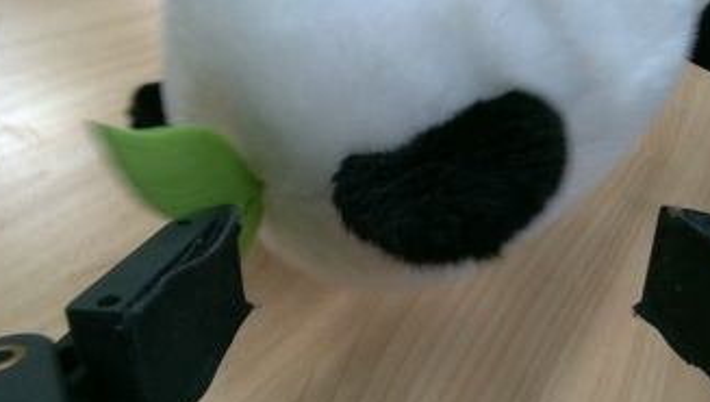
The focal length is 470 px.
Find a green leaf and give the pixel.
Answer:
[179, 166]

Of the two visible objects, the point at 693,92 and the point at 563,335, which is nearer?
the point at 563,335

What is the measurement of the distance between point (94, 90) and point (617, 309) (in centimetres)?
29.5

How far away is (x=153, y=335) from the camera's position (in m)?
0.070

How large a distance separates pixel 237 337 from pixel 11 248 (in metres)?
0.096

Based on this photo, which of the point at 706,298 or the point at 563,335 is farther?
the point at 563,335

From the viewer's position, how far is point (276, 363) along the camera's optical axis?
17.4cm

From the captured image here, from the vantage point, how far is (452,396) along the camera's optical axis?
0.174m

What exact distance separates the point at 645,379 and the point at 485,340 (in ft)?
0.242

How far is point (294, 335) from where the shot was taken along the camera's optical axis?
0.598ft

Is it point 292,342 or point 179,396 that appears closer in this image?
point 179,396

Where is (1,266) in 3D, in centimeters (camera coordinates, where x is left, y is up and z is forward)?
(13.3, -2.5, 18.7)

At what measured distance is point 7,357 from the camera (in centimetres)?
6.7

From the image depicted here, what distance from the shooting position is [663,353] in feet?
0.662

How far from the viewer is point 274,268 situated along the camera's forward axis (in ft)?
0.666

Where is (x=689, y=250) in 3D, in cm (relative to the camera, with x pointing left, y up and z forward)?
(-5.5, -0.8, 7.3)

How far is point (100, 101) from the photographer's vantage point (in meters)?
0.262

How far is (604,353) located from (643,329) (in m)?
0.030
